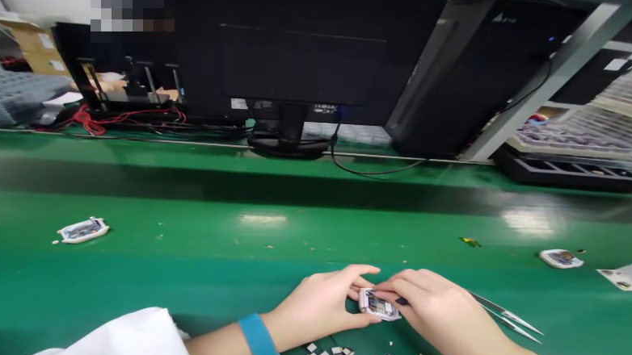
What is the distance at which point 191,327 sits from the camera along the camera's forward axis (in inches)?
7.98

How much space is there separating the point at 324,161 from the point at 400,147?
0.198 m

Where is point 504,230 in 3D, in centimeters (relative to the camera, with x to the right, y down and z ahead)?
(34.3, 13.2, 49.6)

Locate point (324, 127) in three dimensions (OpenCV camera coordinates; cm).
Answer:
(1.6, -16.5, 70.1)

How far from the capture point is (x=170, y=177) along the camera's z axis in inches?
25.65

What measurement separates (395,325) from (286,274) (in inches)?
5.22

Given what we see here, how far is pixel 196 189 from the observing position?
2.212ft

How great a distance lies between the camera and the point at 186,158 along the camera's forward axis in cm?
61.3

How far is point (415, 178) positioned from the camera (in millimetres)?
603

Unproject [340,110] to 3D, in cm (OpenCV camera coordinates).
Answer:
(4.9, -19.1, 61.8)

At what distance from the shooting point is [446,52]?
58.9 centimetres

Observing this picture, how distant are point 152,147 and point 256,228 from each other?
0.400 metres

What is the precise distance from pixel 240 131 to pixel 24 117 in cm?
45.7

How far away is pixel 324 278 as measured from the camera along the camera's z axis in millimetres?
222

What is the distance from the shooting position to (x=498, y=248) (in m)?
0.408

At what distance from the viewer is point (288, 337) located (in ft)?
0.580

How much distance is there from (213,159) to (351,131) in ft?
1.223
